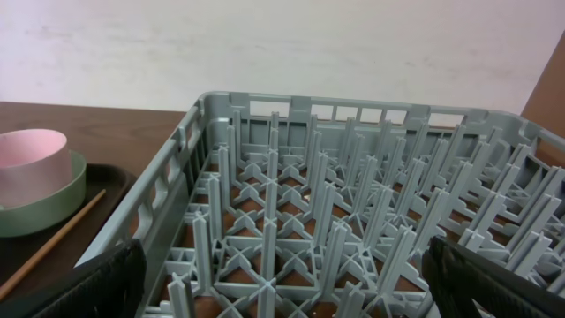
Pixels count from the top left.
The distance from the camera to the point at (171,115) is 23.5 inches.
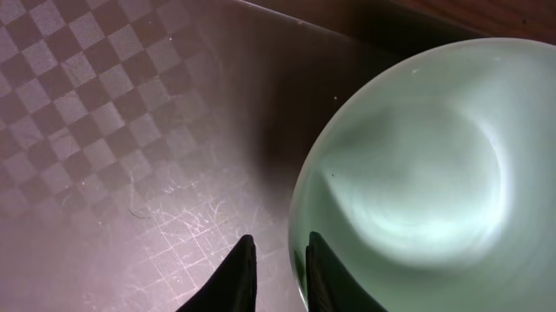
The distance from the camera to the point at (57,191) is 5.4 inches.
